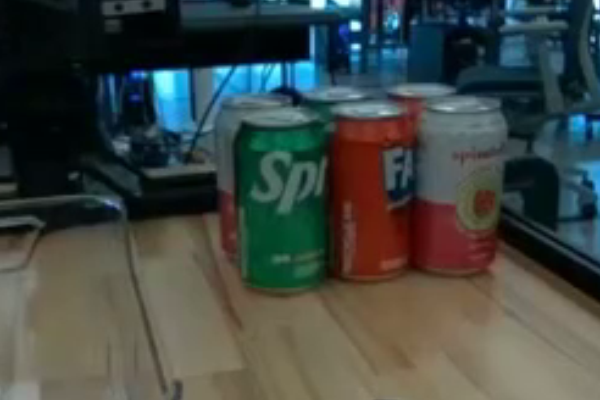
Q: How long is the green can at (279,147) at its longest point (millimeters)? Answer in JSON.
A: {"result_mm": 124}
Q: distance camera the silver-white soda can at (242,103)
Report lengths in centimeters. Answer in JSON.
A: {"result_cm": 53.5}
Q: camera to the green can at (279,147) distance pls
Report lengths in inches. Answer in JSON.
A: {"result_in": 20.5}
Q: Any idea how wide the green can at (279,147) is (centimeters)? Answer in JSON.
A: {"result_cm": 6.1}
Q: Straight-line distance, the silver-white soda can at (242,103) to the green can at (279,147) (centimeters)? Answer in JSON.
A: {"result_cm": 4.3}
